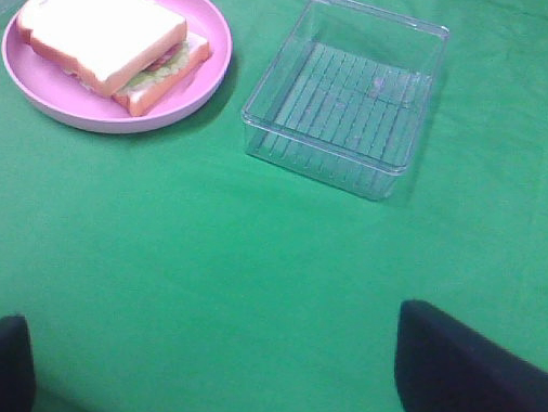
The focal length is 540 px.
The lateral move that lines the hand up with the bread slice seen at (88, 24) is 9.9 cm to the left.
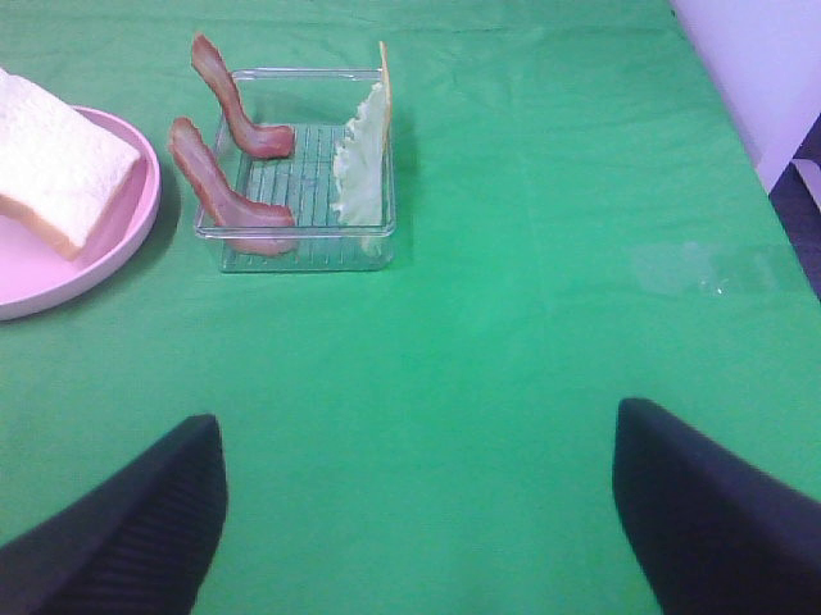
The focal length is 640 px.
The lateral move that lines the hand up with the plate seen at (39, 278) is 24.5 cm to the left.
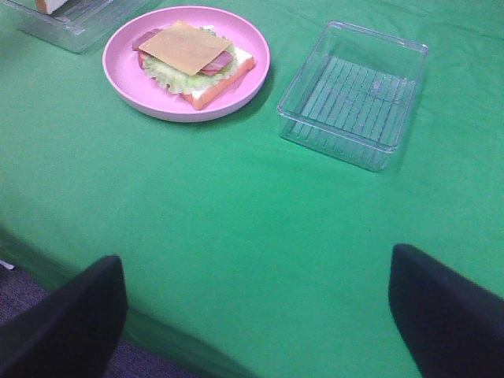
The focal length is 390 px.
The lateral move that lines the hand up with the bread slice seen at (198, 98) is 5.5 cm to the left.
